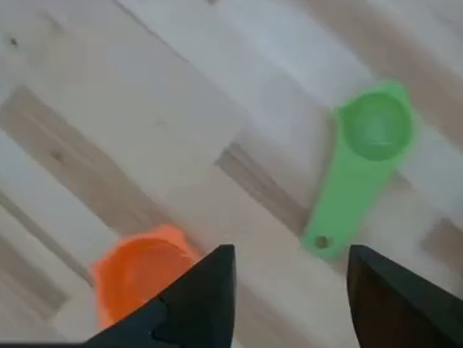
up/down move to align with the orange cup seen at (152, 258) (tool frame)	down by 4 in
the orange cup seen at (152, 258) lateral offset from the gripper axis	left by 3 in
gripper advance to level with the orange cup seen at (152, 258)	7 in
